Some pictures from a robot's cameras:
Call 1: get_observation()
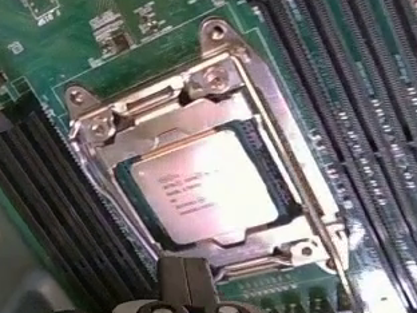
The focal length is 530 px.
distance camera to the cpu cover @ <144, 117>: 17.5 cm
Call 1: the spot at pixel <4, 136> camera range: 19.3 cm
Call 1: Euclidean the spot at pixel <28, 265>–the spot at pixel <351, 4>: 16.8 cm
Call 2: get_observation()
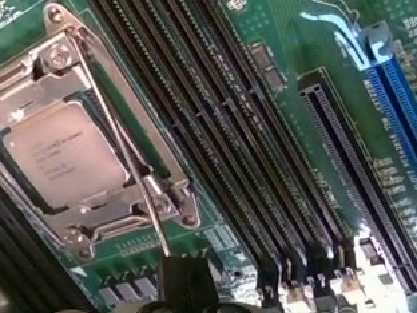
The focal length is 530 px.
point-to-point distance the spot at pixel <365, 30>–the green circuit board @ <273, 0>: 2.8 cm
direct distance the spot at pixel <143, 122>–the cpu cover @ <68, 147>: 3.1 cm
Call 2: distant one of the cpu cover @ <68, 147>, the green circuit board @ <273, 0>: the cpu cover
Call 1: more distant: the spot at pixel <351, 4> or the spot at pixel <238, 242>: the spot at pixel <238, 242>
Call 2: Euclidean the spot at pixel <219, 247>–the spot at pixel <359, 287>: 5.4 cm
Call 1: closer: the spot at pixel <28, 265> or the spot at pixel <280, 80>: the spot at pixel <280, 80>
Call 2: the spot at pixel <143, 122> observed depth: 19.1 cm
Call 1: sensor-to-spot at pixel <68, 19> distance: 16.8 cm
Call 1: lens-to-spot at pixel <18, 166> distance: 19.9 cm
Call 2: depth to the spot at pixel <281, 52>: 17.1 cm
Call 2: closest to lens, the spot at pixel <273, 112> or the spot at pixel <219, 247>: the spot at pixel <273, 112>
